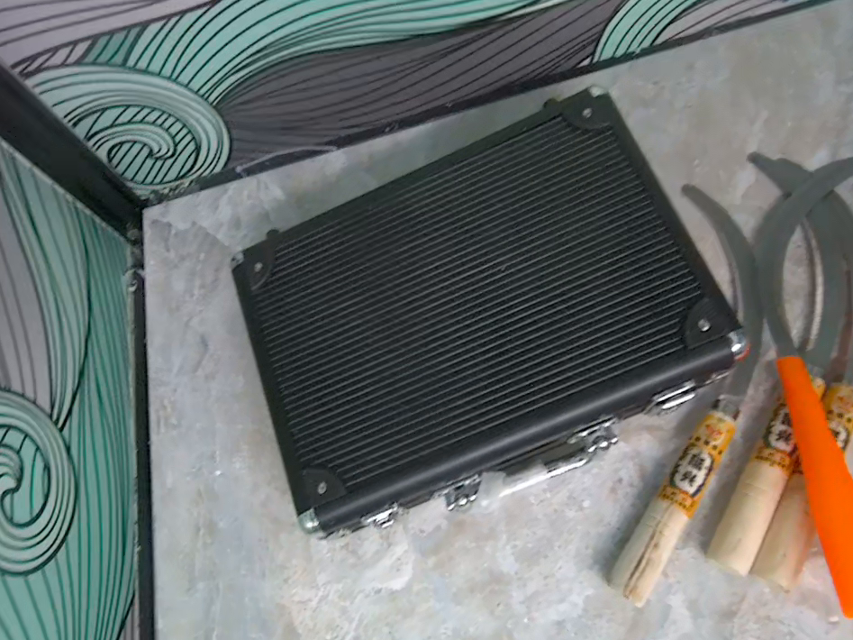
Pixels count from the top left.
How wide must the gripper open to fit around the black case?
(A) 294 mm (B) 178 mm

A

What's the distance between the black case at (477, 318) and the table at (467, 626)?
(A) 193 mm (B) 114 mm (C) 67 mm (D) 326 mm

A

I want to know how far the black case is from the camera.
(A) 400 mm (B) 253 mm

A

